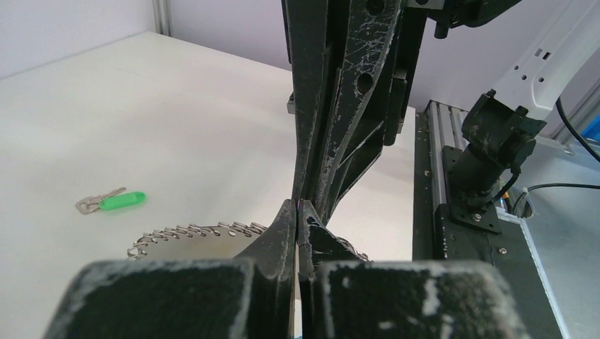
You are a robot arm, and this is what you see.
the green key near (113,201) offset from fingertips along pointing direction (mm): 115
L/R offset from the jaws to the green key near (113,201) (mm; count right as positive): -216
